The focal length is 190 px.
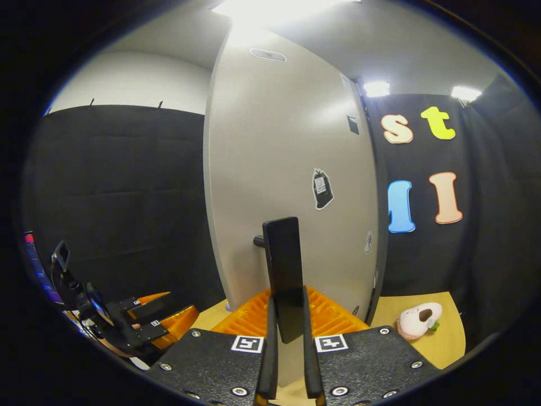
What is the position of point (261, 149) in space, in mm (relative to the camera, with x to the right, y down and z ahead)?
(-9, -54, 154)

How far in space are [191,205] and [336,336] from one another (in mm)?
1295

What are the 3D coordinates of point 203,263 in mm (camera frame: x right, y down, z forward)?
(-491, 487, 1170)

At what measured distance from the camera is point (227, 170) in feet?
0.43

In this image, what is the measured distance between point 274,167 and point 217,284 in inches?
52.61

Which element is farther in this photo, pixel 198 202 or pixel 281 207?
pixel 198 202

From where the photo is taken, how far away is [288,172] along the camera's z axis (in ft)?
0.58

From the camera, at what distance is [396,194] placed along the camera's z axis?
0.76m

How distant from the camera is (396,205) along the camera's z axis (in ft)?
2.47

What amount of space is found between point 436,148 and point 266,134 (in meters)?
1.04

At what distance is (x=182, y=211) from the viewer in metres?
1.14

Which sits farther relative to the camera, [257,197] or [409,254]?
[409,254]

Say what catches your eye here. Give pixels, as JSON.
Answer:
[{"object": "pinkish plush toy", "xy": [419, 320]}]

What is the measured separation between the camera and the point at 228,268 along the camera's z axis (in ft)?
0.42

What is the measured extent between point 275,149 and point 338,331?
172mm

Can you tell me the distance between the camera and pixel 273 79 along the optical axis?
167 millimetres

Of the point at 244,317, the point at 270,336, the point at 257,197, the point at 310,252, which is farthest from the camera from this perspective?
the point at 310,252

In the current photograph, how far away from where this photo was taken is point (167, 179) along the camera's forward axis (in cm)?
107.5
